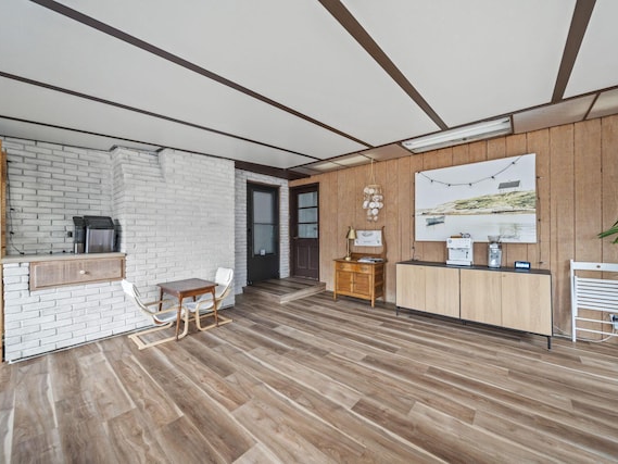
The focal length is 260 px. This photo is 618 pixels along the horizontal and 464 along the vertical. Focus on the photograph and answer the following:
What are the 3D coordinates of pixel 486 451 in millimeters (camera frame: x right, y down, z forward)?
(1099, 1357, 1543)

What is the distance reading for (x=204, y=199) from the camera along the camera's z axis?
4.51 meters

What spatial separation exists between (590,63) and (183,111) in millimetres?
3593

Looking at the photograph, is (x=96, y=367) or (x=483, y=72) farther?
(x=96, y=367)

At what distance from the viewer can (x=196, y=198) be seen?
441 cm

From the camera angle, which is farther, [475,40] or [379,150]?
[379,150]

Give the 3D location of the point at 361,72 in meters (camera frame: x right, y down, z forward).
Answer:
(0.43, -1.28, 2.06)

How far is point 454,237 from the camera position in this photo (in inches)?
144

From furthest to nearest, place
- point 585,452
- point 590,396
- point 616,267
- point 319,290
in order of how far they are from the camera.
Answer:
point 319,290 > point 616,267 > point 590,396 > point 585,452

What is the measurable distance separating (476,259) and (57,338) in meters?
5.50

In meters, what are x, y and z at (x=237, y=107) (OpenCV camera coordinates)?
(-0.72, -1.27, 2.68)

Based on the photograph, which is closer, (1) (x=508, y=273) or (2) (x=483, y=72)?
(2) (x=483, y=72)

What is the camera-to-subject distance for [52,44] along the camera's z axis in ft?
5.86

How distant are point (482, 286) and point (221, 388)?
3.21 meters

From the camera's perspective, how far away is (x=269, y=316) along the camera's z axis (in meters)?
4.07

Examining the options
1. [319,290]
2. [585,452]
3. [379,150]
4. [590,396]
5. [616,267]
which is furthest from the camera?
[319,290]

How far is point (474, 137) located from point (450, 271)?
1916mm

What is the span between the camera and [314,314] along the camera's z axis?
4.13 m

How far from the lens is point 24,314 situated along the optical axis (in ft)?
10.1

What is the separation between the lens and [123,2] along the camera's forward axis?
4.80ft

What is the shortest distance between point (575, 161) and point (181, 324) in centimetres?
564

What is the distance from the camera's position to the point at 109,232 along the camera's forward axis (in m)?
3.71

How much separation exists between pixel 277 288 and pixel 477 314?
3.49 meters
